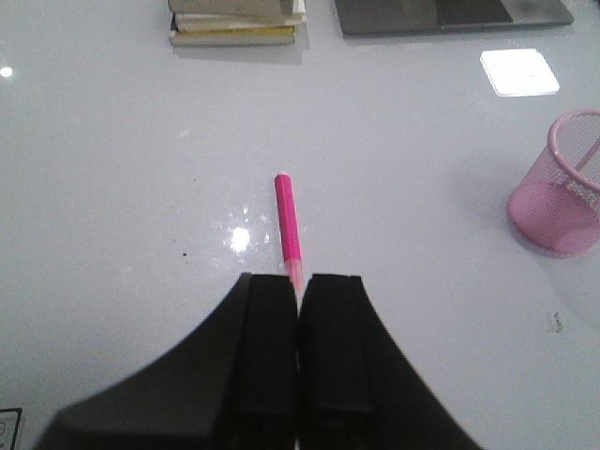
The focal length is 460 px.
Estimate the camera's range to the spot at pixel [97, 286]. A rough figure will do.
Close to 0.39 meters.

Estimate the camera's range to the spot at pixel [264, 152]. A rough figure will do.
Close to 0.48 meters.

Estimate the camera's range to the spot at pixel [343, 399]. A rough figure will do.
Close to 0.07 meters.

